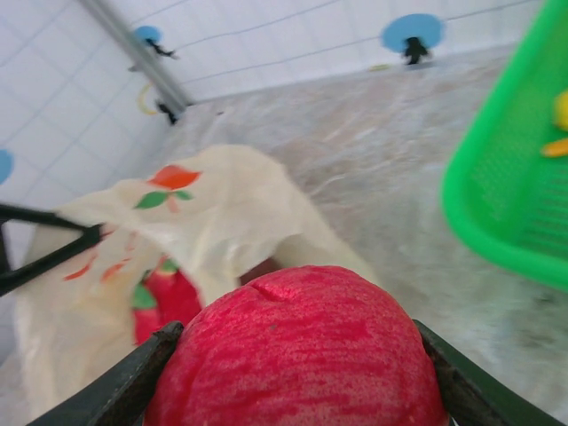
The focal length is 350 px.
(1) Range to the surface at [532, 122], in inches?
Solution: 11.6 in
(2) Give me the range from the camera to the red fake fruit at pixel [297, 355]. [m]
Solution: 0.065 m
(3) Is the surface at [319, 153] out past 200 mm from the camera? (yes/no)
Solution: yes
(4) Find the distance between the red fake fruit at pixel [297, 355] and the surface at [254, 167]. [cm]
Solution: 31.2 cm
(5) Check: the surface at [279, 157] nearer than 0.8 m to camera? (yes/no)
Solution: yes
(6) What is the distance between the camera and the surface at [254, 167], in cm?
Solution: 36.5 cm
